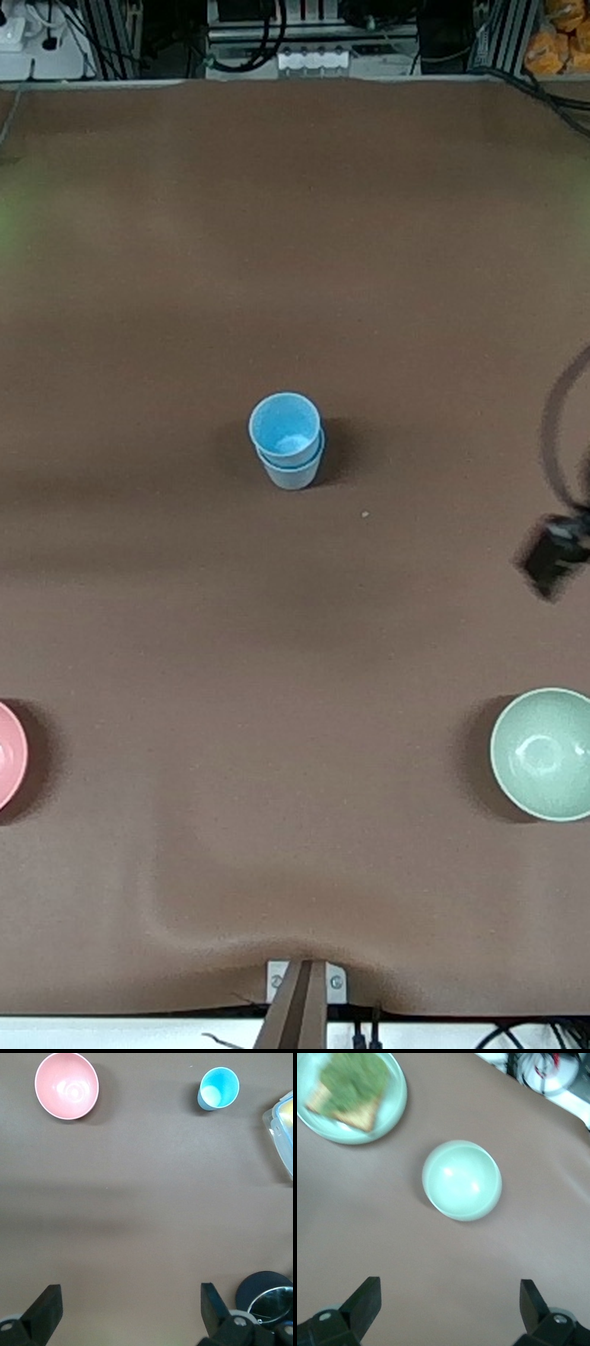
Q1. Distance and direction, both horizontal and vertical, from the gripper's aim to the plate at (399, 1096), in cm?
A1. Needs 8.7 cm left and 20.2 cm up to point at the plate at (399, 1096).

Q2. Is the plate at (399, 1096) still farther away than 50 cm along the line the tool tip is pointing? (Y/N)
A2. N

